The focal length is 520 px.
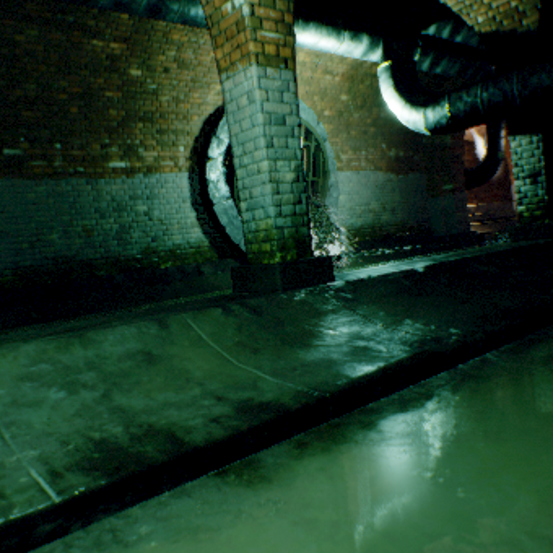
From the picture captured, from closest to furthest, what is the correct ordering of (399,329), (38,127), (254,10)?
(399,329) → (254,10) → (38,127)

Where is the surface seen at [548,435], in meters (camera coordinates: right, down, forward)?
(1.04, 0.61, 2.04)

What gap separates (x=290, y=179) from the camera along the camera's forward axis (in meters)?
4.33

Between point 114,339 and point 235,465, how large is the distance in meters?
1.28

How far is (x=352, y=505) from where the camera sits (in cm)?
167

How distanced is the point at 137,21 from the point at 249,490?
25.7 feet

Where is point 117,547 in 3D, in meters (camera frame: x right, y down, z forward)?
(-0.49, 0.83, 1.57)

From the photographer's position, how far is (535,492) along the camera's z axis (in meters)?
1.63

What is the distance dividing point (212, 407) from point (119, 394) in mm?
508

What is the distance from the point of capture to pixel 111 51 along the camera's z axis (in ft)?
26.1

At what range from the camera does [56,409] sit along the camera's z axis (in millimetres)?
2385

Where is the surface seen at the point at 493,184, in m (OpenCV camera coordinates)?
(10.74, -4.56, 26.37)

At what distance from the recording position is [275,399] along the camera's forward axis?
2.46 m

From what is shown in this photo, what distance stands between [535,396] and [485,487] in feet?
3.20

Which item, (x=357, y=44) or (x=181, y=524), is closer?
(x=181, y=524)

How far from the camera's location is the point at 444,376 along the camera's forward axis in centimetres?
299

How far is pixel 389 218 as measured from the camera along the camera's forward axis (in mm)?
13189

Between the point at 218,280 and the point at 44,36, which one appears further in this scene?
the point at 218,280

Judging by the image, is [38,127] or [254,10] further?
[38,127]

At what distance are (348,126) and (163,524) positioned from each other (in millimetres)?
11409

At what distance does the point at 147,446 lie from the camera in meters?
2.02

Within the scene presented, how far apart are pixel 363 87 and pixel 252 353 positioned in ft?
33.0

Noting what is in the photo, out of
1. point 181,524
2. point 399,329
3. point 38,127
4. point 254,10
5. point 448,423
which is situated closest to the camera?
point 181,524
